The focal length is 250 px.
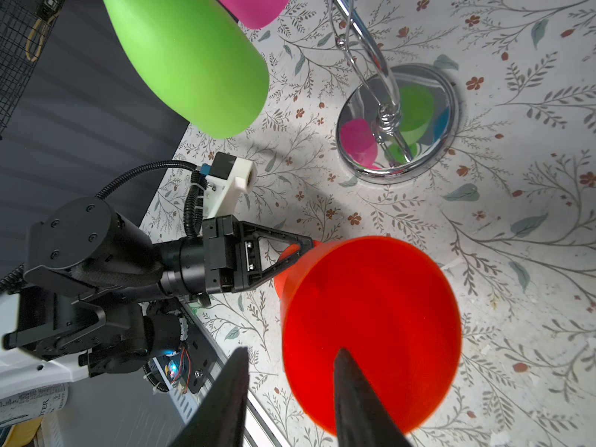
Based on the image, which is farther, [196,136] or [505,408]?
[196,136]

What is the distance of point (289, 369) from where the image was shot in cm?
12.6

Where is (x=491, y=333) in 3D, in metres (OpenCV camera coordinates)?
(0.185, 0.098, 0.248)

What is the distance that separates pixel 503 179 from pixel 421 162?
7.9 cm

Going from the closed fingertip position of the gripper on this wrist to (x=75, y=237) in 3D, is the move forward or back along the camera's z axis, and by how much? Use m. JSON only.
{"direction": "forward", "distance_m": 0.085}

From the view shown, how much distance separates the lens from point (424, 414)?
116 millimetres

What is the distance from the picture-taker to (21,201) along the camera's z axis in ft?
1.475

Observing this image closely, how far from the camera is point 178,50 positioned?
0.152m

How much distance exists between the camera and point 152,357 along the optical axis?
1.270ft

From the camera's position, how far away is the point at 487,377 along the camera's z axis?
0.244 m

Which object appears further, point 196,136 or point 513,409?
point 196,136

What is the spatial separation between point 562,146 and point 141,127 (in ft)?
2.239

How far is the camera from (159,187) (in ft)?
1.901

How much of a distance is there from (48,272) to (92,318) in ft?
0.235

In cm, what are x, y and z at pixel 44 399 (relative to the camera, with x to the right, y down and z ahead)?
(-56.6, 36.9, 54.9)

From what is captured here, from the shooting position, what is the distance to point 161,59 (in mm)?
153

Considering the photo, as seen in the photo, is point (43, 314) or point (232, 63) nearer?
point (232, 63)

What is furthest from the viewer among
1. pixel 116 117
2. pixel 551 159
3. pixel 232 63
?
pixel 116 117

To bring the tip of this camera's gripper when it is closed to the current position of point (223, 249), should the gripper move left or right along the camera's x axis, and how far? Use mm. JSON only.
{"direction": "left", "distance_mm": 64}

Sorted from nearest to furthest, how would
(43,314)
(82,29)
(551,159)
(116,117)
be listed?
(43,314) → (551,159) → (82,29) → (116,117)

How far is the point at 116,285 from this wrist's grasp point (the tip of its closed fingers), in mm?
179

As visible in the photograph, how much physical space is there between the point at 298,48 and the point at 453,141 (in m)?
0.311

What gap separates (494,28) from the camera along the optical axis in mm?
296

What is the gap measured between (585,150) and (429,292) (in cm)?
24.6

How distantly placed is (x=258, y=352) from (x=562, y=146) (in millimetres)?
414

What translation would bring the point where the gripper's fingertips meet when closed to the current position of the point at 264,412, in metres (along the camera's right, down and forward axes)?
(-0.043, 0.193, 0.250)

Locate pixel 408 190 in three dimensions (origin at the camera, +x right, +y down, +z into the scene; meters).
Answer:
(0.134, -0.039, 0.310)
